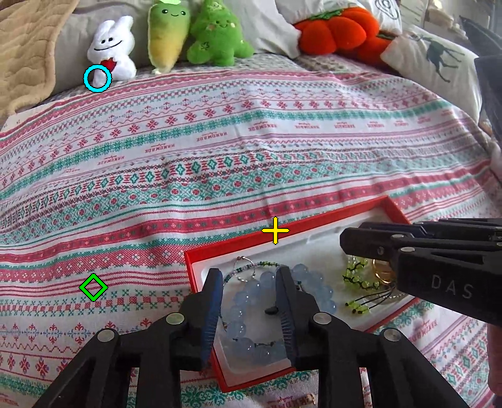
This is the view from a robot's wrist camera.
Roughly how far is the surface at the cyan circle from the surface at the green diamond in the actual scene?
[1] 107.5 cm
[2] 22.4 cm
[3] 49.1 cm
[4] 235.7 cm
3
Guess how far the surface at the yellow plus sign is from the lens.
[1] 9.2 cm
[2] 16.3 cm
2
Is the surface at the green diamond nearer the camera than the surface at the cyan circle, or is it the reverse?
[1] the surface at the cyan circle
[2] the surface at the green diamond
2
